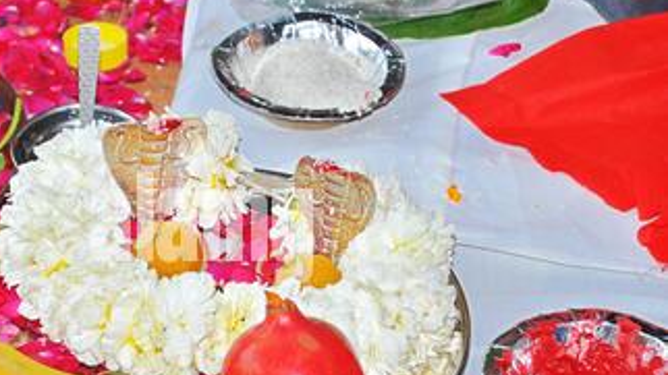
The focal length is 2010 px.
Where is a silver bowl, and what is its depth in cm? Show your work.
Position in the image: (312, 32)
Edges: (212, 61), (403, 61)
Span in pixels = 403 - 212 = 191 px
True span: about 13.6 cm
Depth = focal length * true span / span in pixels = 2010 * 13.6 / 191 = 143.1 cm
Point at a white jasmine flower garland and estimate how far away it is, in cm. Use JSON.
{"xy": [189, 305], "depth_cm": 111.3}
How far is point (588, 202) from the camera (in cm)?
132.1
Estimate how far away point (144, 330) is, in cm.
111.4
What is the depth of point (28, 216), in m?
1.161
